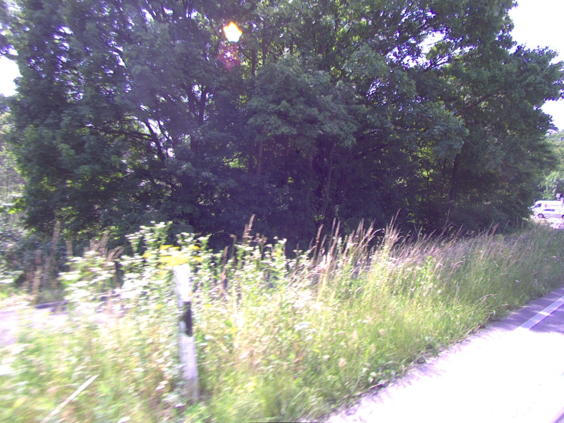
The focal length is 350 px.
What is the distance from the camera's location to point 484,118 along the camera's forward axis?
570 inches

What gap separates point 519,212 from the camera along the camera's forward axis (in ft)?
79.8

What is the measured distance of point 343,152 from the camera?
15.9 meters

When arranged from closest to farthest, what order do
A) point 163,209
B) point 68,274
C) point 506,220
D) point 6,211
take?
1. point 68,274
2. point 163,209
3. point 6,211
4. point 506,220

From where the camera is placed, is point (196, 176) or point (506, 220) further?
point (506, 220)

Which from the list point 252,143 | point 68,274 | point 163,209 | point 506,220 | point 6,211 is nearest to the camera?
point 68,274

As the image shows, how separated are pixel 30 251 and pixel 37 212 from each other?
80.1 inches

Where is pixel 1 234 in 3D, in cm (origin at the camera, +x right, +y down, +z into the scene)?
(-637, 51, 802)

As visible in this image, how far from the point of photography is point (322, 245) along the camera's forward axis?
12.6 m

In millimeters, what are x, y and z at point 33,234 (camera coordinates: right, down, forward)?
(-6457, 575, 9174)

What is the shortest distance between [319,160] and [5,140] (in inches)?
469

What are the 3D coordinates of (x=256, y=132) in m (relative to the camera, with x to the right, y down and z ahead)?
(-0.68, -2.02, 9.30)

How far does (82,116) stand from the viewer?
850 cm

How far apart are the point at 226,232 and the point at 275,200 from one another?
192cm

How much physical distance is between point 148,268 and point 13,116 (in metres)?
5.35

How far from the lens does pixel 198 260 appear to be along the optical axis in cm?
998

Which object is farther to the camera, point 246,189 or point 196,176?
point 246,189

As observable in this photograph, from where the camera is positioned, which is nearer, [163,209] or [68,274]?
[68,274]

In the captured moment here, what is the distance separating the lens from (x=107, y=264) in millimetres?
8484

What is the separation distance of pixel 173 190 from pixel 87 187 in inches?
86.4

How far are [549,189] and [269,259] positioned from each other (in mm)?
89936

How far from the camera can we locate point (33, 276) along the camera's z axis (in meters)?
7.44

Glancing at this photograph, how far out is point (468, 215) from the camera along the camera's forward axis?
22.0m
